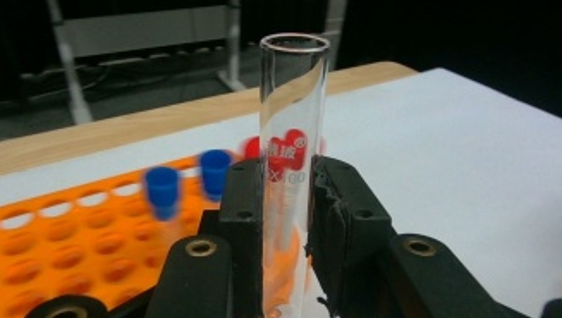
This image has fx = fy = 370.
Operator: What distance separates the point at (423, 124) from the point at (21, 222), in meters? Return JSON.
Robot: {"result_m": 0.42}
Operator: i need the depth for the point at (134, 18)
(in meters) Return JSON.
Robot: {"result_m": 1.56}
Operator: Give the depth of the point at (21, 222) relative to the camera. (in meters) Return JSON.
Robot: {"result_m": 0.22}
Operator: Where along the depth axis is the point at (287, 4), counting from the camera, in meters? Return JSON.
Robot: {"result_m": 2.39}
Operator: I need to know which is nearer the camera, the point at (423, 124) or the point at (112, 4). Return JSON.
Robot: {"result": "point at (423, 124)"}
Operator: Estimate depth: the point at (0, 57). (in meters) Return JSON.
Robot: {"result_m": 1.31}
